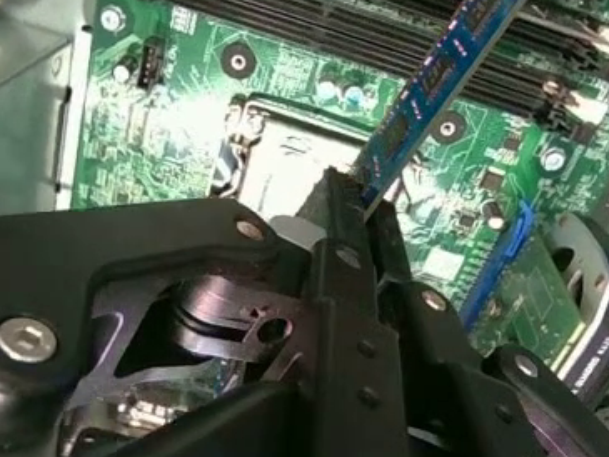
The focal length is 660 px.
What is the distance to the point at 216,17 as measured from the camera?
21.7cm

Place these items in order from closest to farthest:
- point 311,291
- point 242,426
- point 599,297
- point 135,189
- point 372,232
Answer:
point 242,426
point 311,291
point 372,232
point 599,297
point 135,189

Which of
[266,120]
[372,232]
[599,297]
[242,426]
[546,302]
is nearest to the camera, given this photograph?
[242,426]

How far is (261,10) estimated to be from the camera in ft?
0.696

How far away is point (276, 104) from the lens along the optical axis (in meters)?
0.231

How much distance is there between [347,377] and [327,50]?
150 millimetres

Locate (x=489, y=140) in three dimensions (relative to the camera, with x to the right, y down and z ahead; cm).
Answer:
(6.4, -3.0, 23.1)

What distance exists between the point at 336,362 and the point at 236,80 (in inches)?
6.22

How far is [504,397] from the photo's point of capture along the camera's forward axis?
100 mm

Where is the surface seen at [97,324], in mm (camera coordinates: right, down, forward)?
(-30, 14, 97)

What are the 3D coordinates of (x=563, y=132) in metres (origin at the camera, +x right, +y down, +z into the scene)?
(0.082, -0.030, 0.210)

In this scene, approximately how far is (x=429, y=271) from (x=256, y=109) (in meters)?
0.091

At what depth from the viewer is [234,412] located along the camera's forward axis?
0.082m

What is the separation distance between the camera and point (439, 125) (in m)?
0.230

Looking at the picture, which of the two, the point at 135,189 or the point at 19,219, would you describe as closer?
the point at 19,219

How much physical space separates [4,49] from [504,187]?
0.571ft

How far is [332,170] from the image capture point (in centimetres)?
16.9

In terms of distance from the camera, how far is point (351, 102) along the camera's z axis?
0.739 ft

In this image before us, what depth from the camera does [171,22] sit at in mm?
220

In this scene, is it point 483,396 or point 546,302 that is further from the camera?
point 546,302

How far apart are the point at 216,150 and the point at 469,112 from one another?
90 mm

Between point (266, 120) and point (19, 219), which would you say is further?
point (266, 120)

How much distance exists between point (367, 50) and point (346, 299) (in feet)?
0.404
